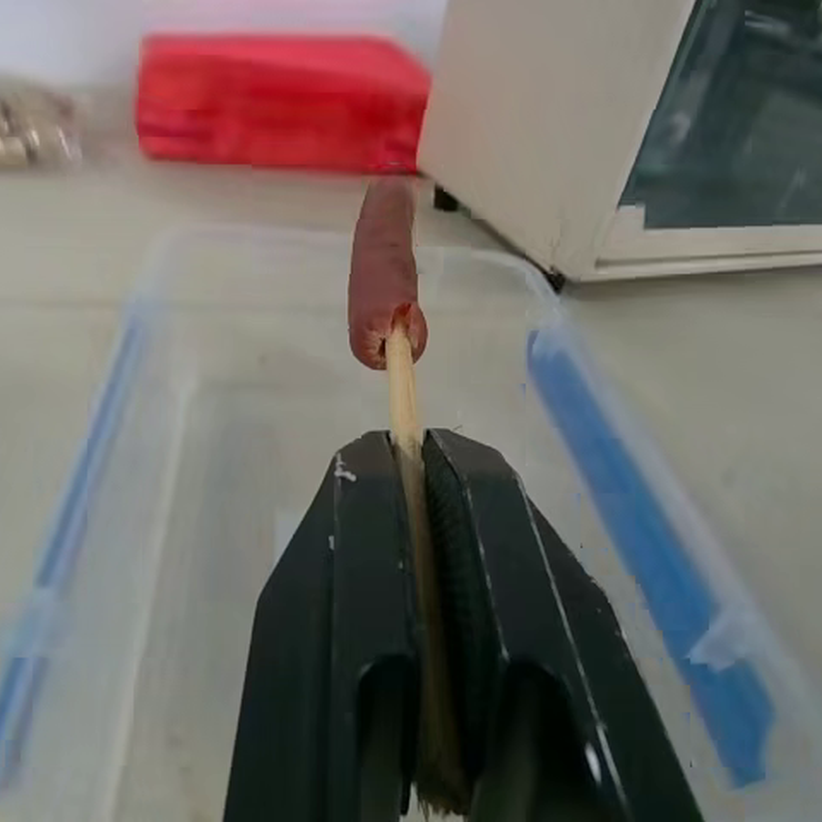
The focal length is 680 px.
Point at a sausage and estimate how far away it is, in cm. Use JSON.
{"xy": [382, 295], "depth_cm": 12.4}
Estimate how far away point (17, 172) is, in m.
0.42
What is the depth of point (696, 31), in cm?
30.3
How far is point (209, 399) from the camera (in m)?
0.26
